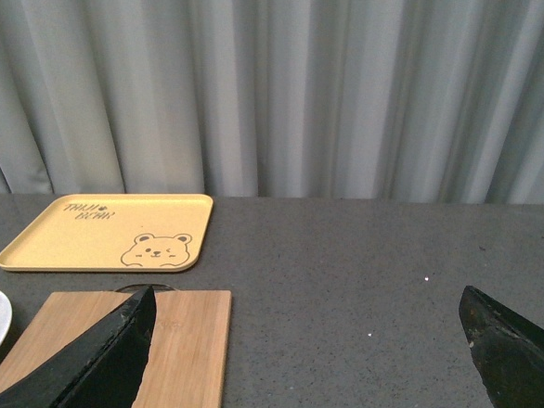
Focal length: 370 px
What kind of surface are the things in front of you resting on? A dark grey speckled tabletop
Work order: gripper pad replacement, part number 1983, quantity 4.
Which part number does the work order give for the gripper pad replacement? The work order gives part number 1983.
What is the distance between the camera and the tray at column 112, row 229 in centimeters? Just the number. 64.4
What depth would a depth sensor at the camera report for point column 310, row 204 in centimeters? Just the number. 73.0
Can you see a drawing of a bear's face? Yes, there is a bear's face drawn on the yellow tray.
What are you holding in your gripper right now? Nothing
Which is farther out, point column 35, row 206 or point column 47, row 44? point column 35, row 206
